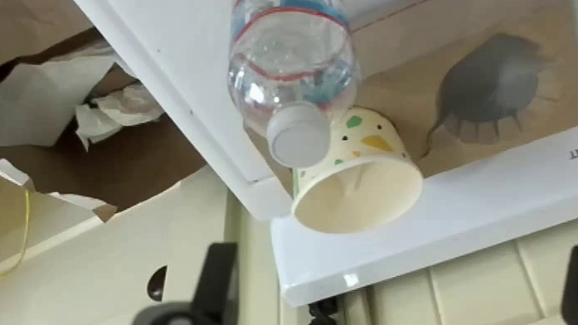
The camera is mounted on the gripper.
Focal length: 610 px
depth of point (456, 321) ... 0.525 meters.
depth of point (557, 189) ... 0.499 meters.
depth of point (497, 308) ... 0.514 meters.
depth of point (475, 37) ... 0.376 meters.
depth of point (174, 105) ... 0.500 meters.
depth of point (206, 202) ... 0.804 meters.
